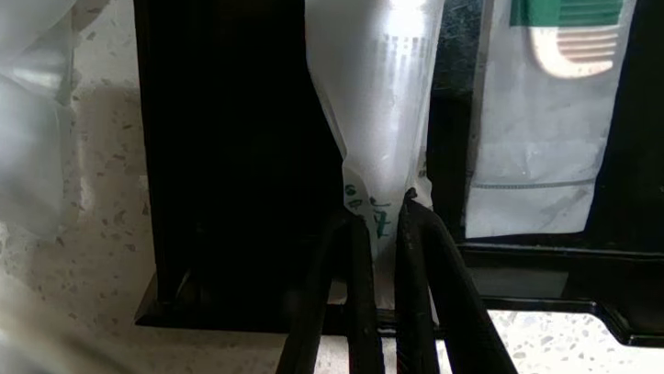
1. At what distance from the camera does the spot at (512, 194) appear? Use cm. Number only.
17.9
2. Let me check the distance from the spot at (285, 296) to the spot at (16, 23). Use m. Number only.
0.096
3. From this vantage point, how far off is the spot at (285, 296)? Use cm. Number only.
16.3
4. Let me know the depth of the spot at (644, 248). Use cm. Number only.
18.9
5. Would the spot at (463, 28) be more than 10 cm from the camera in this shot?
Yes.
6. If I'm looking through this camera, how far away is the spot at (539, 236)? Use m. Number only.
0.186
